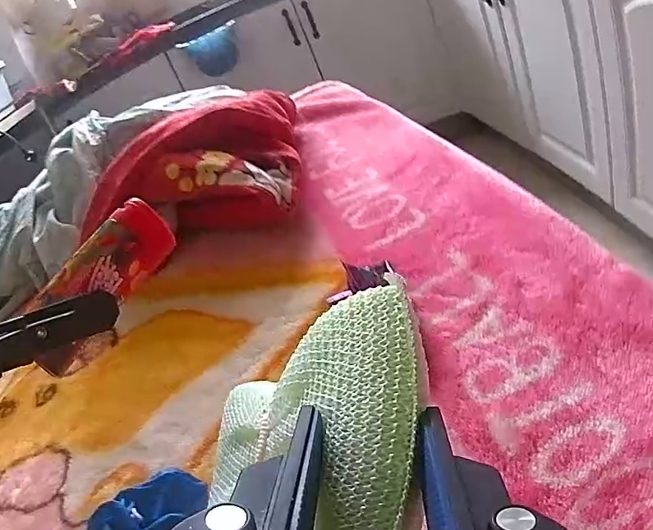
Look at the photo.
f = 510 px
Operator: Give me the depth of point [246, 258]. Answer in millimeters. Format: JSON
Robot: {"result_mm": 426}
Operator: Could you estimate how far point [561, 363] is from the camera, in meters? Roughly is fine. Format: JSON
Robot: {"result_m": 0.23}
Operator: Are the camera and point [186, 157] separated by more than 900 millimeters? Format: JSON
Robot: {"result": false}
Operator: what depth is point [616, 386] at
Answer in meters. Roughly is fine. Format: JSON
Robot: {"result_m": 0.21}
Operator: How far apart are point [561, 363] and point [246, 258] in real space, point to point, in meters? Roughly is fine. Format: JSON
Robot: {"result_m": 0.28}
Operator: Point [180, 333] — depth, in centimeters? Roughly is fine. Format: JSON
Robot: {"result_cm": 38}
